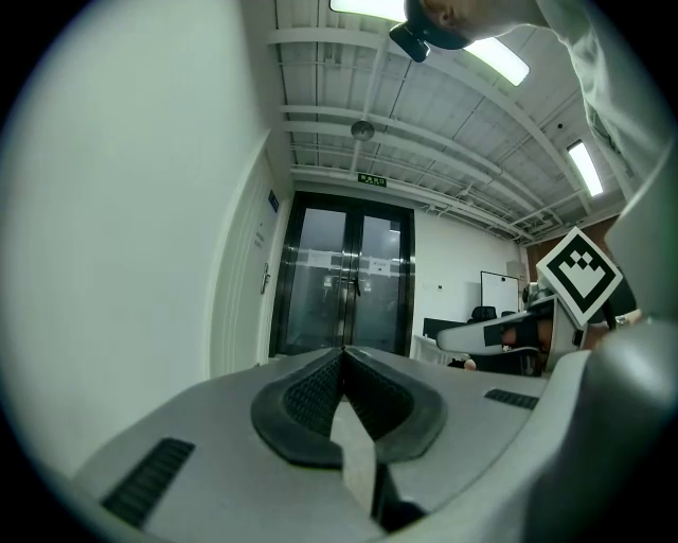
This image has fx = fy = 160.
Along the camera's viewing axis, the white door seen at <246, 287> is one hundred twenty-six centimetres out.
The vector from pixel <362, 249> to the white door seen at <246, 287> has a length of one hundred sixty centimetres.
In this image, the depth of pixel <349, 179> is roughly one hundred eighty-eight centimetres.
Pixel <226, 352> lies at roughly ninety-six centimetres from the camera.
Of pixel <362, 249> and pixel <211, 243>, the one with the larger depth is pixel <362, 249>.
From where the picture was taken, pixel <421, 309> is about two hundred thirteen centimetres away.
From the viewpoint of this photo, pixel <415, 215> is two hundred thirty-seven centimetres away.
